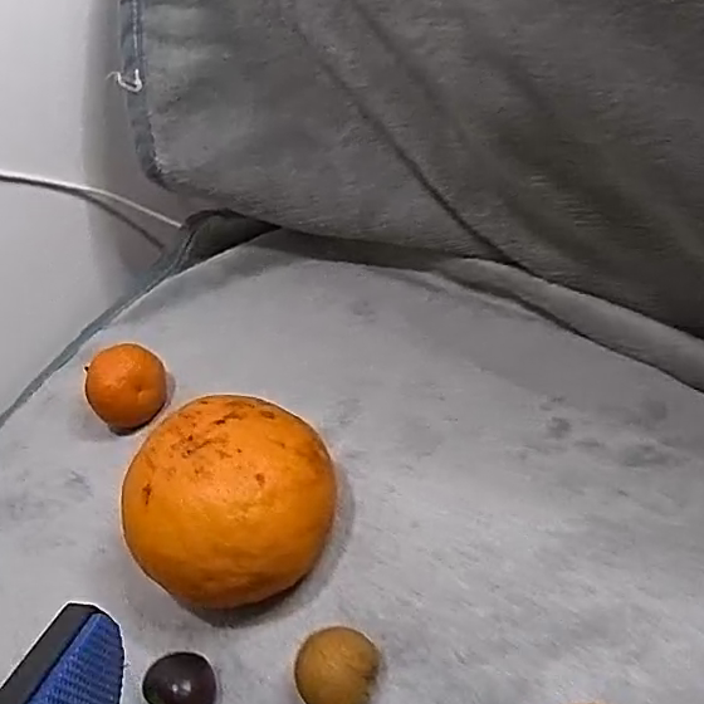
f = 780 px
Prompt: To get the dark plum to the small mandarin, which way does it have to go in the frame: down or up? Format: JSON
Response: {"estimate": "up"}

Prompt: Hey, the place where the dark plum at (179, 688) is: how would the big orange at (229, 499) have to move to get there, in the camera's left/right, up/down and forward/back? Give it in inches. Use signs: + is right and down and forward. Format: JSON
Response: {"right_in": -0.7, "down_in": 2.3, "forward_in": -0.1}

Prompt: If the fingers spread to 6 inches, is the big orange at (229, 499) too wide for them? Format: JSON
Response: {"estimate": false}

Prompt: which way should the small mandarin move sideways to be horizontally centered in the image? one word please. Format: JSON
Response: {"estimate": "right"}

